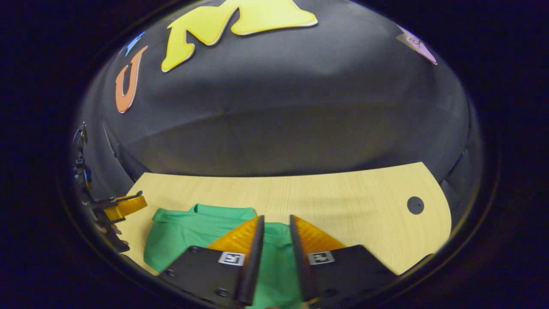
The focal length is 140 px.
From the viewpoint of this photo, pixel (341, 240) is 17.0 cm away.
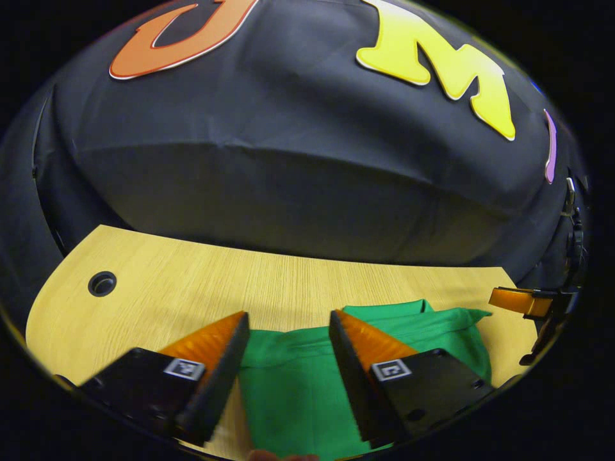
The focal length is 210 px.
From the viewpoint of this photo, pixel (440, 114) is 19.7 cm away.
